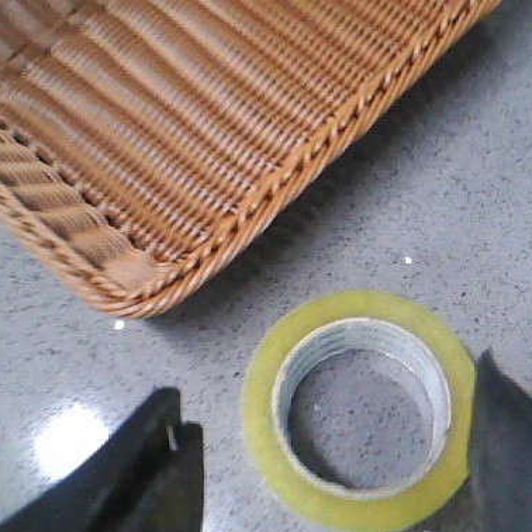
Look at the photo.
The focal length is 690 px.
**In the approach direction, what's the distance between the fingertips and the tape at <383, 323>? Answer in a sentence.**
For the fingertips to be even with the tape at <383, 323>, the arm must advance 19.8 cm.

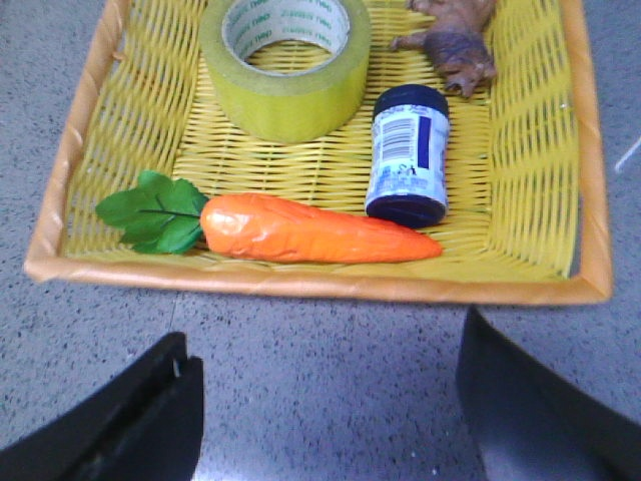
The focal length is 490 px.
**In the approach direction, what's the distance between the fingertips and the carrot at <245, 225>? Answer in a sentence.**
For the fingertips to be even with the carrot at <245, 225>, the arm must advance 15.9 cm.

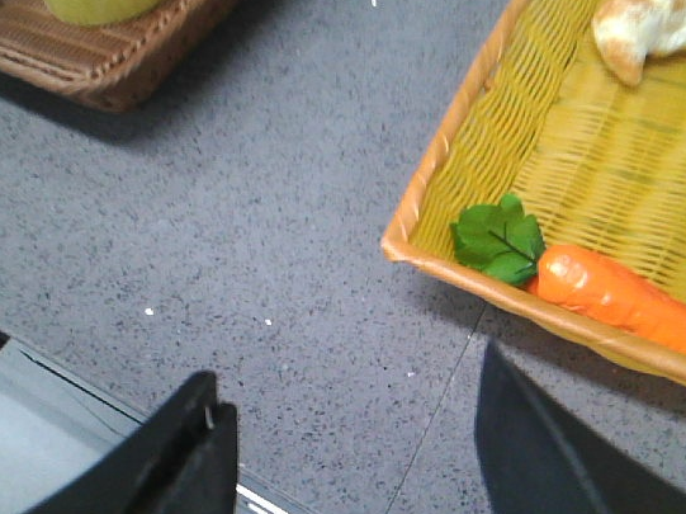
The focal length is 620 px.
**In the approach direction, what's the distance between the fingertips and the carrot at <578, 279>? Answer in a sentence.**
For the fingertips to be even with the carrot at <578, 279>, the arm must advance 19.6 cm.

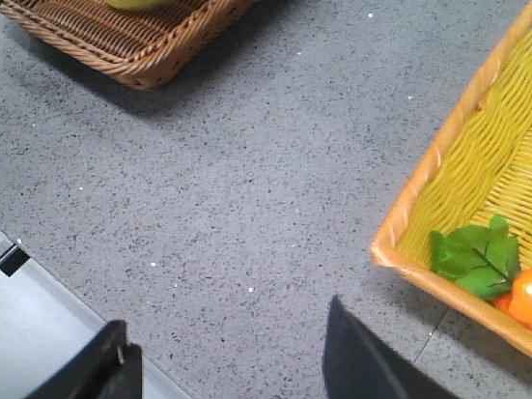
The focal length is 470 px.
**In the approach direction, what's the distance between the fingertips and the green leaf at <477, 256>? Answer in a sentence.**
For the fingertips to be even with the green leaf at <477, 256>, the arm must advance 15.3 cm.

